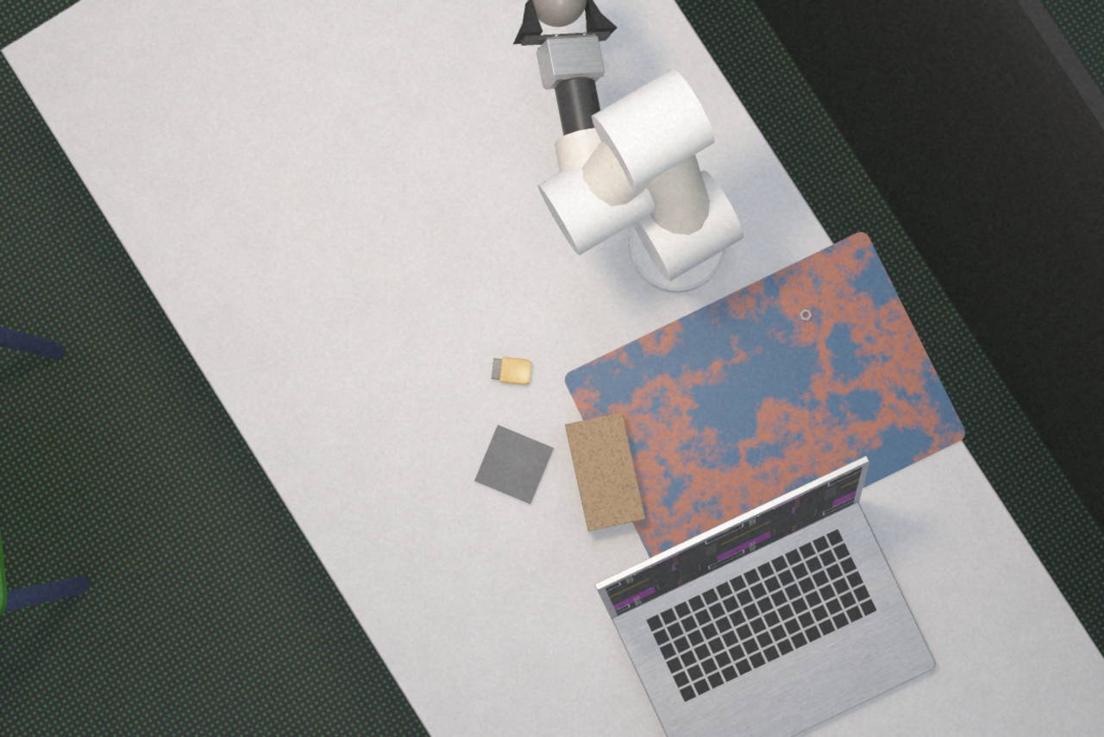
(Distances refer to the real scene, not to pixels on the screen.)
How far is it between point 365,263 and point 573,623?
1.705 feet

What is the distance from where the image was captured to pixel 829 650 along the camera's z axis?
2.14m

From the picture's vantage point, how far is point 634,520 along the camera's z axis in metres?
2.13

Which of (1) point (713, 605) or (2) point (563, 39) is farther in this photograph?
(1) point (713, 605)

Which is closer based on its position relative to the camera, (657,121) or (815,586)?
(657,121)

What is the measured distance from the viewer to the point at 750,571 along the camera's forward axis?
2143mm

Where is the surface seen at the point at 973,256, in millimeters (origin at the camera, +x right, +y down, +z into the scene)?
(623, -165, 2562)

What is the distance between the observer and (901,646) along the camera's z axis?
2138mm

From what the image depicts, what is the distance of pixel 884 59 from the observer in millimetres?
2404

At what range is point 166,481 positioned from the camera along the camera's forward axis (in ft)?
9.17

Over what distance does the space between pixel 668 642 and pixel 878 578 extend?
0.27 meters

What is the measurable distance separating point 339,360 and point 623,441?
370 millimetres

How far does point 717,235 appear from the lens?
1.97m

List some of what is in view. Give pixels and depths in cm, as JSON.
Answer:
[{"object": "box", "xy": [605, 471], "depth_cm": 213.1}, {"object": "plug", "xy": [511, 370], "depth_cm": 216.0}]

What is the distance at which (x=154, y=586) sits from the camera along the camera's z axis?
2786mm

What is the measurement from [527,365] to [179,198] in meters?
0.49

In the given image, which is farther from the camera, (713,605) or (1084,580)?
(1084,580)

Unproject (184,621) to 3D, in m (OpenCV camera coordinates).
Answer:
(-0.591, 0.407, 2.782)
